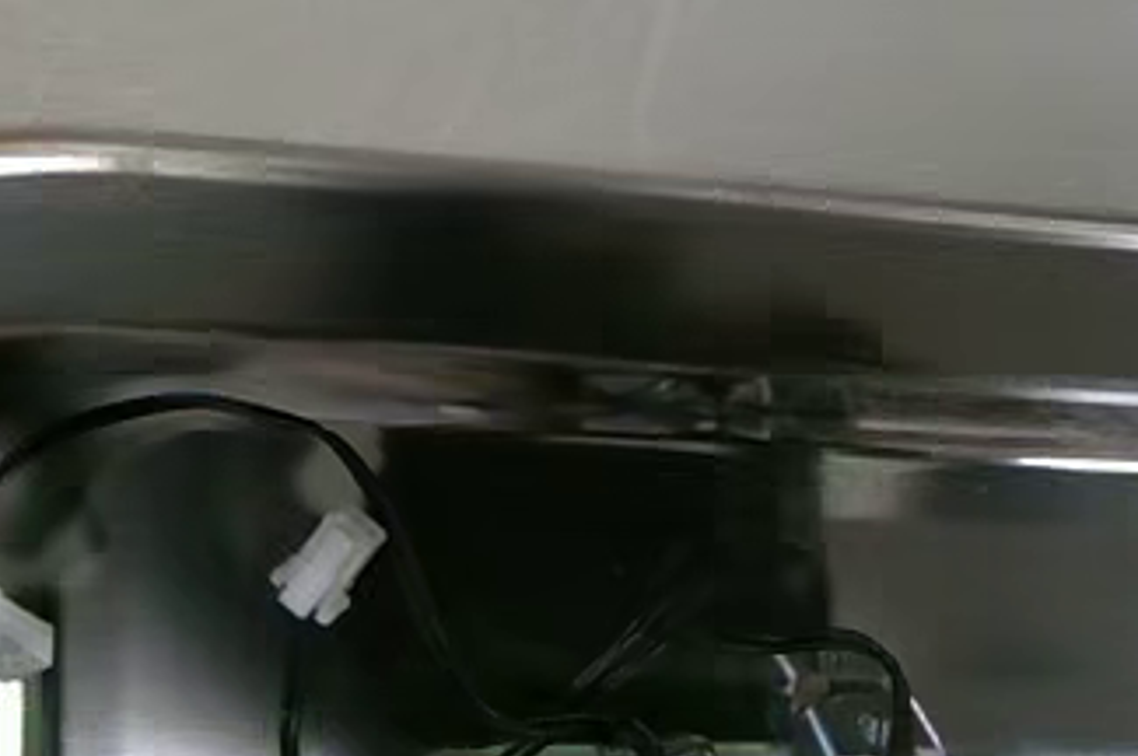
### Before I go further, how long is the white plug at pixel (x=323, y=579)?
11 mm.

